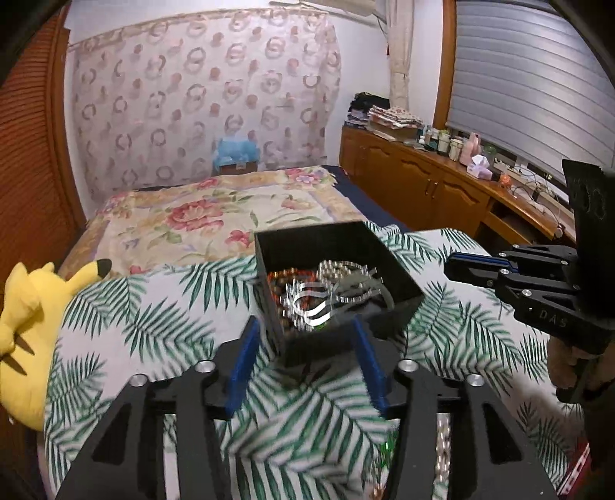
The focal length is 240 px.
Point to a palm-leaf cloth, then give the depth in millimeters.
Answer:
(154, 315), 212 millimeters

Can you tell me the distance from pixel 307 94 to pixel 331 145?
1.838ft

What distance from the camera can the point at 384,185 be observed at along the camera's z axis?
168.6cm

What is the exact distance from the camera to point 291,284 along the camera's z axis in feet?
0.801

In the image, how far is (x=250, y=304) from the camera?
240mm

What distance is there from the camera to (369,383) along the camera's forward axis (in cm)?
7.9

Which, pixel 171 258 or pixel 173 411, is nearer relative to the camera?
pixel 173 411

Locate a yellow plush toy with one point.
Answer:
[31,308]

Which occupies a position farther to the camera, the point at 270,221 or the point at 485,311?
the point at 270,221

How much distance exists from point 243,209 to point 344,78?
5.548 feet

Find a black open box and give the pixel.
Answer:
(378, 259)

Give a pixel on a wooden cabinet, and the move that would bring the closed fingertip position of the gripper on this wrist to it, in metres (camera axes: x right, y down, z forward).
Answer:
(423, 185), offset (0.742, -0.525, 1.198)

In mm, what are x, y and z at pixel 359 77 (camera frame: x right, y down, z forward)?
(485, -1708, 1669)

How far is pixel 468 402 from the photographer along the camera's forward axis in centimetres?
5.2

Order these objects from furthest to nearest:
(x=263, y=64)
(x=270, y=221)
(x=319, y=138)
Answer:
(x=319, y=138) → (x=263, y=64) → (x=270, y=221)

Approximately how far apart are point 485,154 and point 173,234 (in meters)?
1.801

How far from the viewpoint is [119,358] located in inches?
6.48

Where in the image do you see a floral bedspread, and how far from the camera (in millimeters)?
(200, 219), 910 millimeters

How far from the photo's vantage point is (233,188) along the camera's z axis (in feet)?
3.770

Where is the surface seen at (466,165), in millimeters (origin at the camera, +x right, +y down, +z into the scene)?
(1055, -636, 1216)

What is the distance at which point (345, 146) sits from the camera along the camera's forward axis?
2035mm

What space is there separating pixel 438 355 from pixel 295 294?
0.163 m
